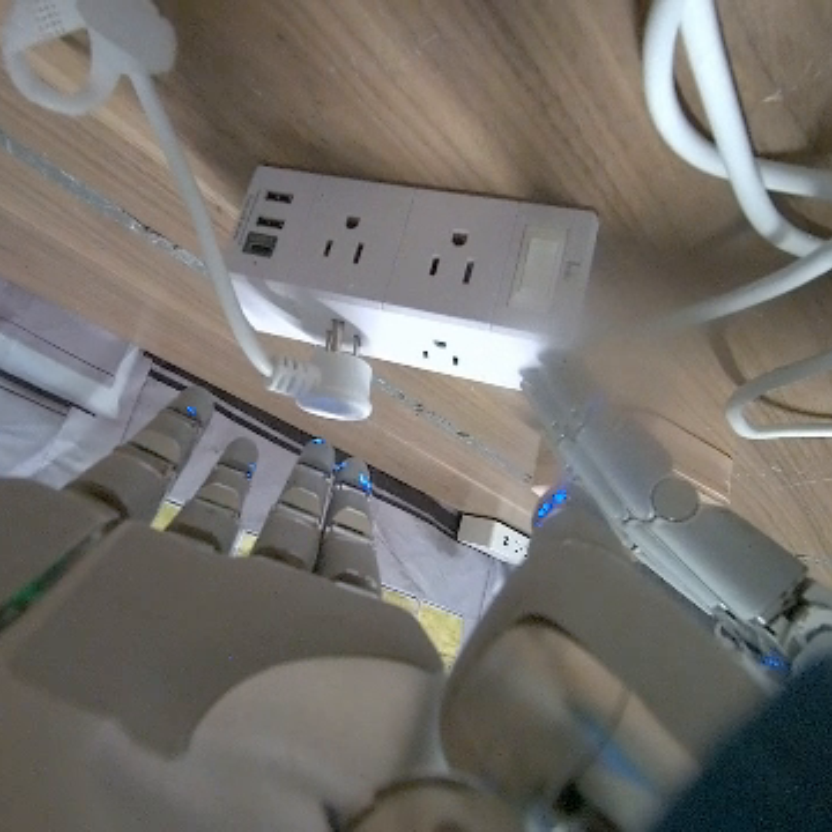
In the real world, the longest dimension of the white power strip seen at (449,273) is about 5 inches.
